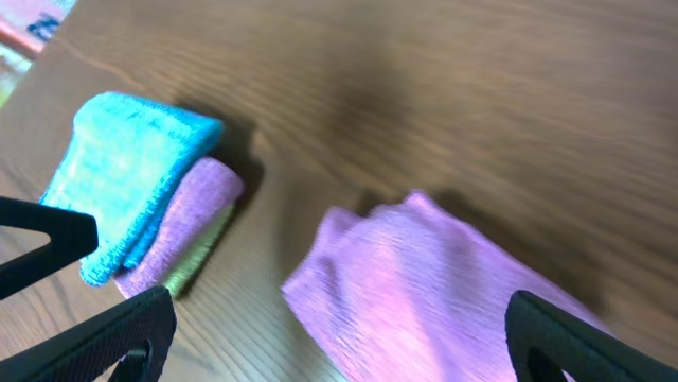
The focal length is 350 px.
Question: How far does the hand need to go straight ahead to be even with the purple cloth at pixel (210,189)?
A: 12 cm
B: 18 cm
Answer: B

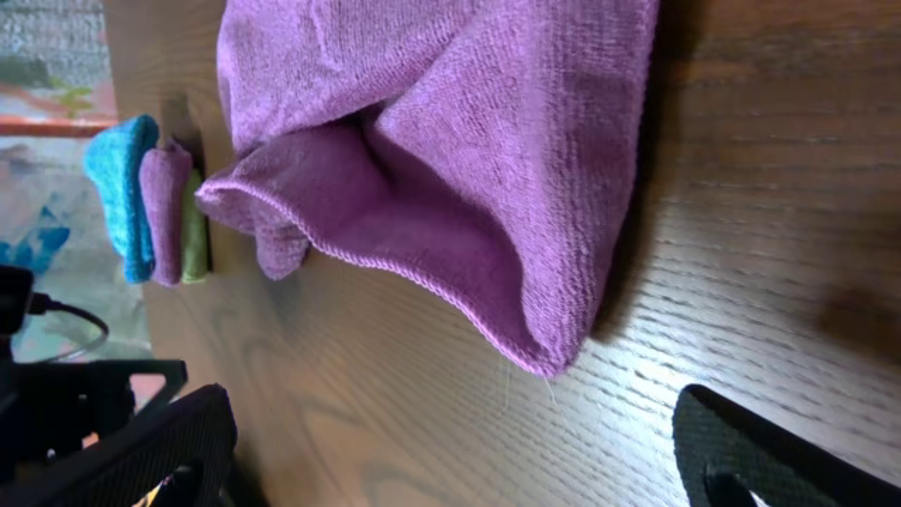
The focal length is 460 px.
Question: How far does the hand need to go straight ahead to be even with the purple cloth at pixel (432,117)?
A: 8 cm
B: 16 cm
Answer: A

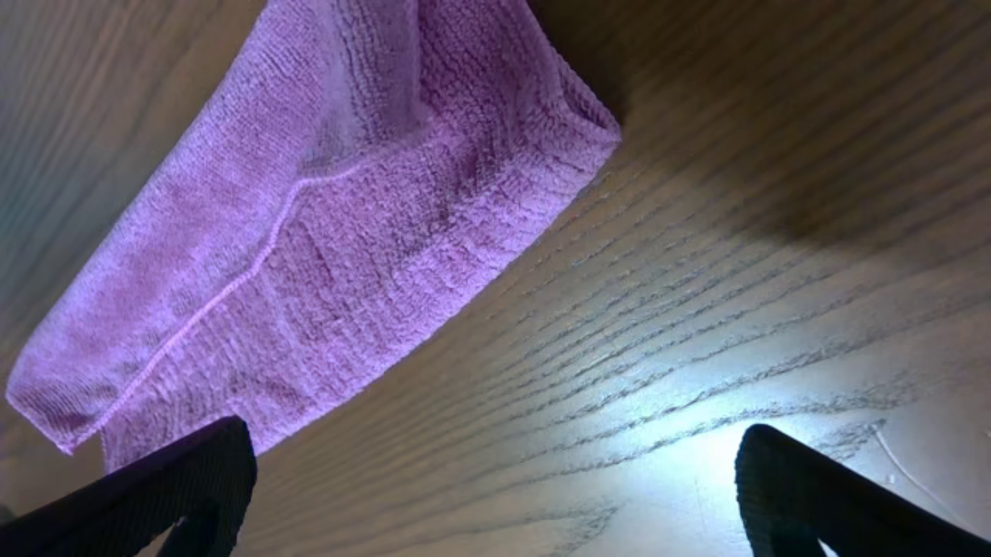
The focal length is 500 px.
Question: How far does the hand need to go straight ahead to be even with the purple cloth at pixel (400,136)?
A: 14 cm
B: 10 cm
C: 7 cm
Answer: C

